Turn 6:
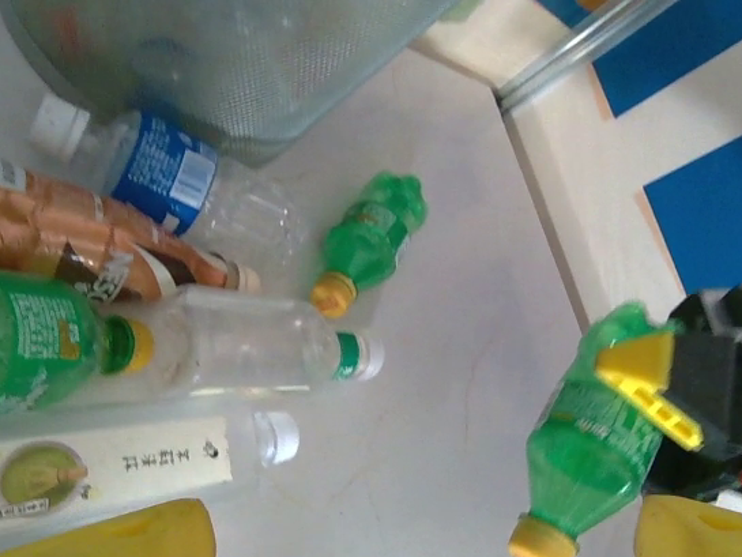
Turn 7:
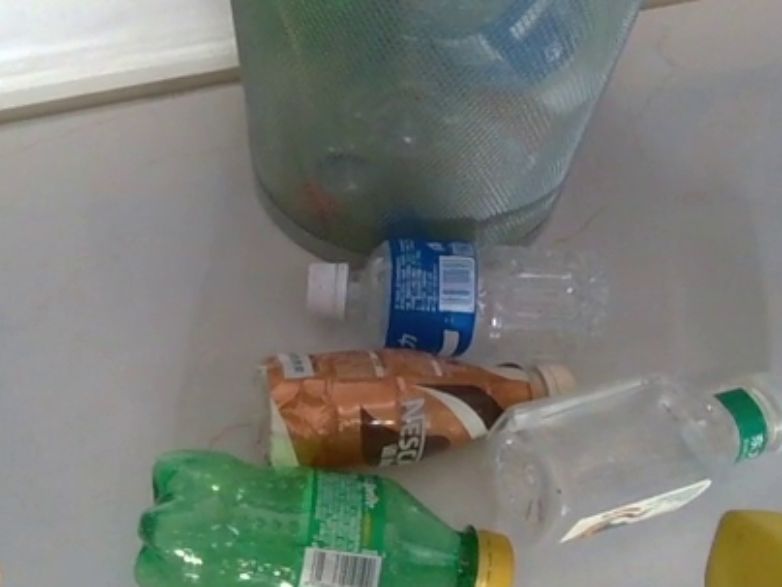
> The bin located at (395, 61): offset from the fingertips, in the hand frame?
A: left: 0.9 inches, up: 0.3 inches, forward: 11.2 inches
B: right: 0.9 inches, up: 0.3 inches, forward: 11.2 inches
B
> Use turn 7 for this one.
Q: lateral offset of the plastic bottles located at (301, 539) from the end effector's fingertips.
Left: 0.7 inches.
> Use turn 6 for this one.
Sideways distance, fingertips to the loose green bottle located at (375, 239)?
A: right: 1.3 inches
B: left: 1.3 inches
B
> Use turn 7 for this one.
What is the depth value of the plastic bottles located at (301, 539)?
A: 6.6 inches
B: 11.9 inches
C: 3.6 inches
B
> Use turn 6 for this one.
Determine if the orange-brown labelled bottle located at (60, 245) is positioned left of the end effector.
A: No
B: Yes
B
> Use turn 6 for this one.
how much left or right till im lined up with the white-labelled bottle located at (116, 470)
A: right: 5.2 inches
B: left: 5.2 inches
B
